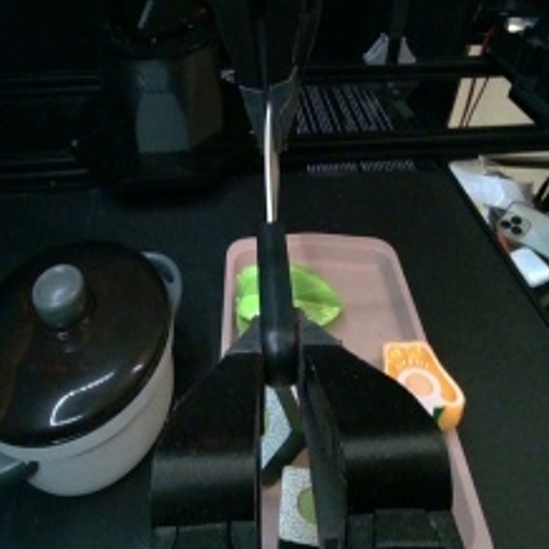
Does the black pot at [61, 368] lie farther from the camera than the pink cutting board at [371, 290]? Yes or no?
no
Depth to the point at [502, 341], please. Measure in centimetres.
Somewhere near 32.7 centimetres.
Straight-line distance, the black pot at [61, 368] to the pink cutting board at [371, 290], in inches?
My estimate is 9.6 inches.
